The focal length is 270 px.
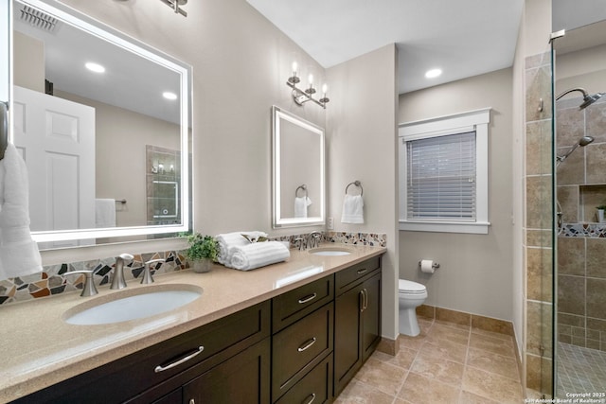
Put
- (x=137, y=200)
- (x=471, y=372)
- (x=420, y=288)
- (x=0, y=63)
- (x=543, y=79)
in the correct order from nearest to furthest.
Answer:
(x=0, y=63) < (x=137, y=200) < (x=543, y=79) < (x=471, y=372) < (x=420, y=288)

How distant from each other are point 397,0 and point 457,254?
2319 mm

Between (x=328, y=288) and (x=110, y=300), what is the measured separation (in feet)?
3.30

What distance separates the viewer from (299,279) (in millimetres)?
1254

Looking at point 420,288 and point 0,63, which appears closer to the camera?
point 0,63

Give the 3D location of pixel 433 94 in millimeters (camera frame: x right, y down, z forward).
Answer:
(1413, -1172, 2887)

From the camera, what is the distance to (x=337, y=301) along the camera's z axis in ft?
5.20

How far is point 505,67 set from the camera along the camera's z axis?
2516mm

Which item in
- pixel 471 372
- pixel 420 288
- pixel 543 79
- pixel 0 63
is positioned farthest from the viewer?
pixel 420 288

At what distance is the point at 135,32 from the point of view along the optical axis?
124 cm

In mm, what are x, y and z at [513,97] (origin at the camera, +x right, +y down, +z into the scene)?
(1877, -928, 2369)

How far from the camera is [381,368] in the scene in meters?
1.98

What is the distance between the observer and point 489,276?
8.46 ft

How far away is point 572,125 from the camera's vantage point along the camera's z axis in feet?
6.97

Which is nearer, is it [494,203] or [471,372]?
[471,372]

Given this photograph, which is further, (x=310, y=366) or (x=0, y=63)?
(x=310, y=366)

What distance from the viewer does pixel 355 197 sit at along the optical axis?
2.30 meters

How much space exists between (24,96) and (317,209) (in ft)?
6.36

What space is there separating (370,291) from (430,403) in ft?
2.38

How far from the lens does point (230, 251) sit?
143 centimetres

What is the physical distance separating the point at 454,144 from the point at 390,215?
1.25 metres

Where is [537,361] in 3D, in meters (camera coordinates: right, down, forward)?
(1.43, 0.98, 1.62)

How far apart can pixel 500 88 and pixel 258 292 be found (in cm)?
294
